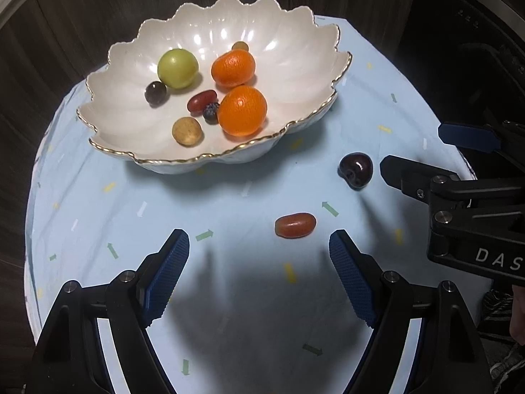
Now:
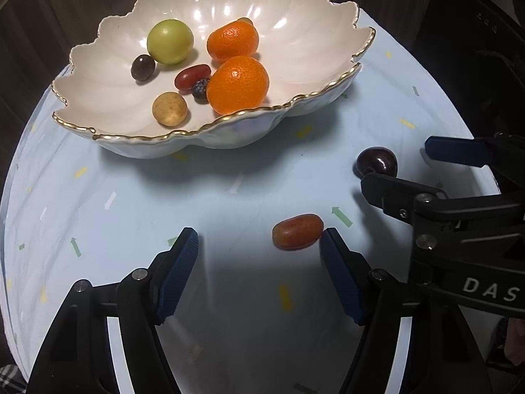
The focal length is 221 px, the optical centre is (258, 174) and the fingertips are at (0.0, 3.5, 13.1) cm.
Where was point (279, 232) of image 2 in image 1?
[280, 225]
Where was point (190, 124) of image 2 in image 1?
[205, 142]
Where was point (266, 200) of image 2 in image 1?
[269, 200]
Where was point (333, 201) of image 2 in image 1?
[323, 197]
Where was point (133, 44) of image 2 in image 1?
[143, 70]
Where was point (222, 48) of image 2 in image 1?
[225, 75]
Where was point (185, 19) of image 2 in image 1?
[187, 43]
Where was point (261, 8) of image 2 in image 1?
[253, 30]
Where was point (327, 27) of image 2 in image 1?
[312, 49]
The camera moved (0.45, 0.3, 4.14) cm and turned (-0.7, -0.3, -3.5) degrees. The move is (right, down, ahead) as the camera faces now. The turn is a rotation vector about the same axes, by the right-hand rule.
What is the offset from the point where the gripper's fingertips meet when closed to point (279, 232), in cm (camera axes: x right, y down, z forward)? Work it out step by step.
In image 1: (280, 225)
Lens distortion: too large to triangulate
Estimated depth ≈ 11.7 cm
Right of the camera = (x − centre x) × depth / focal length = (279 − 258) × 11.7 / 221 = 1.1 cm
Down from the camera = (y − centre y) × depth / focal length = (232 − 174) × 11.7 / 221 = 3.1 cm
Offset = (right, down, depth) − fingertips = (1.1, 3.1, 11.7) − (0.0, 3.5, 13.1) = (1.1, -0.4, -1.4) cm
Is that point where the fingertips would close? yes
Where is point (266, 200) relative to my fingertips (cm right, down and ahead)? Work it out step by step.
In image 1: (269, 200)
Lens distortion: small
With the camera's turn undone = (269, 200) rotated by (0.7, 0.3, 3.5) degrees = (269, 198)
Parallax in x = 269 − 266 = 3 px, too small to triangulate
Estimated depth ≈ 13.7 cm
Right of the camera = (x − centre x) × depth / focal length = (266 − 258) × 13.7 / 221 = 0.5 cm
Down from the camera = (y − centre y) × depth / focal length = (200 − 174) × 13.7 / 221 = 1.6 cm
Offset = (right, down, depth) − fingertips = (0.5, 1.6, 13.7) − (0.0, 3.5, 13.1) = (0.5, -1.9, 0.6) cm
Is that point where the fingertips would close? maybe
